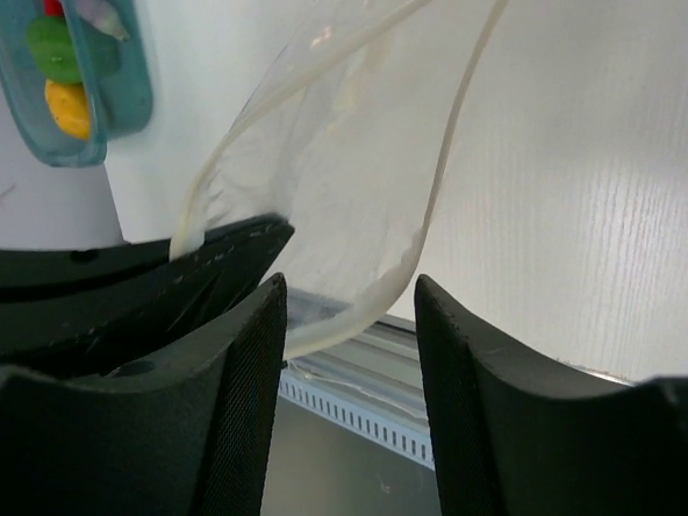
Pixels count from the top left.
The z-distance from the camera to pixel (509,460) is 6.8 cm.
Comparing the zipper strip at (448,145) with pixel (267,245), the object at greater depth is the zipper strip at (448,145).
Measured in 3D, the distance from the zipper strip at (448,145) to pixel (328,156) is 10.9 cm.
